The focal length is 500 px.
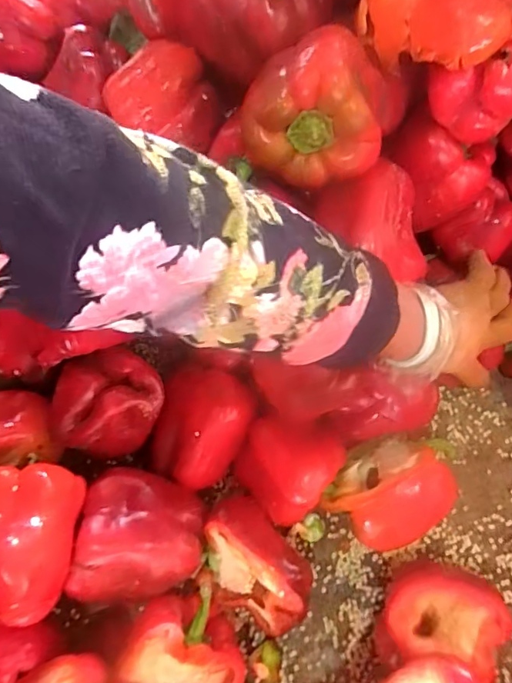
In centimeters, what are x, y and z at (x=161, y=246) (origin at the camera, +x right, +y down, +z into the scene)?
(-4.1, -4.3, 21.8)

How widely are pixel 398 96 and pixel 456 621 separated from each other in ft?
1.451

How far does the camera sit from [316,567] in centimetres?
48.1

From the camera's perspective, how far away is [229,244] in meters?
0.245

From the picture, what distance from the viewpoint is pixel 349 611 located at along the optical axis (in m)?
0.469

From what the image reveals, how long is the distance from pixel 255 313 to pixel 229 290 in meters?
0.029

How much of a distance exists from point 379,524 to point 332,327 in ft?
0.696

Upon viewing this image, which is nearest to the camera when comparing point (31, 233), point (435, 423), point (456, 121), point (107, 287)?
point (31, 233)

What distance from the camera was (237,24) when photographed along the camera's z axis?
0.400m

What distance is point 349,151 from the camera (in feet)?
1.193

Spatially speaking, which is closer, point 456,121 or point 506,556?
point 456,121

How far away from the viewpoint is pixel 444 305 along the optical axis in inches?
14.40

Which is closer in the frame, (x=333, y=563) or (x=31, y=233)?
(x=31, y=233)

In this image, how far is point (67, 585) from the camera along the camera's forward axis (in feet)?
1.397

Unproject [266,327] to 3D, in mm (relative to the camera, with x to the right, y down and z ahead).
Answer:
(7, -9, 287)

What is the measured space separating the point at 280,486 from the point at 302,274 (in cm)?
23.2

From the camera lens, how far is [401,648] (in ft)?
1.308

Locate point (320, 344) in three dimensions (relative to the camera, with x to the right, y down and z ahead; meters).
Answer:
(0.042, 0.001, 0.313)

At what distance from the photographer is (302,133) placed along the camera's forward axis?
14.09 inches

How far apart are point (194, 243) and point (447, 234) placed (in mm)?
347

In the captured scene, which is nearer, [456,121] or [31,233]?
[31,233]

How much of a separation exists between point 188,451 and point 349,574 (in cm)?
19.3

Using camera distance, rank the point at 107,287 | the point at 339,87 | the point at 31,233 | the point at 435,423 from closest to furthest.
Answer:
the point at 31,233, the point at 107,287, the point at 339,87, the point at 435,423
